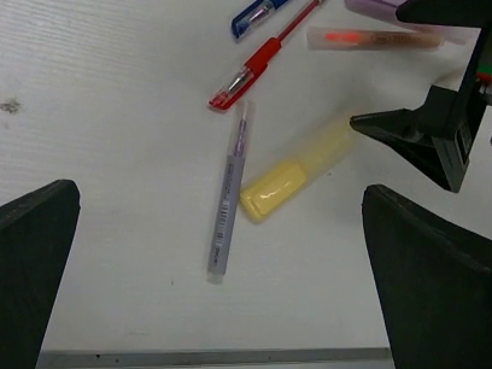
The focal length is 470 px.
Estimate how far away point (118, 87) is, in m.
0.293
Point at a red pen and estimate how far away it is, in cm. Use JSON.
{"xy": [255, 66], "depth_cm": 31.6}
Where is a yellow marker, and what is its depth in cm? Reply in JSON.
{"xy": [327, 147], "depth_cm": 32.9}
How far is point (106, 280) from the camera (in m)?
0.283
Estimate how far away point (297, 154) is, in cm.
32.6
